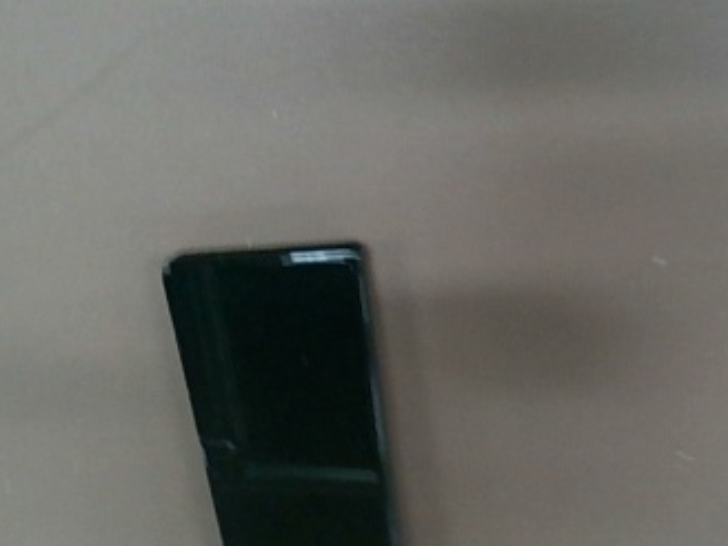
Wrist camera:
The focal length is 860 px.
Input: The spot at pixel (529, 460) — depth?
Output: Looks like 32.3 centimeters.
Input: I'd like the distance from the camera to the spot at pixel (72, 183).
Output: Estimated at 31.2 centimeters.
Input: Depth estimate for the spot at pixel (686, 107), please.
Output: 26.8 centimeters.
Input: More than 20 centimeters between the camera and the spot at pixel (642, 482)?
Output: Yes.
Input: Let me know the depth of the spot at pixel (367, 276).
Output: Depth: 30.4 centimeters.
Input: From the camera's point of view, is the spot at pixel (74, 9) more than 12 centimeters away?
Output: Yes.
Input: Work out how far the spot at pixel (236, 125) is from the camera's viewpoint.
Output: Maybe 29.4 centimeters.
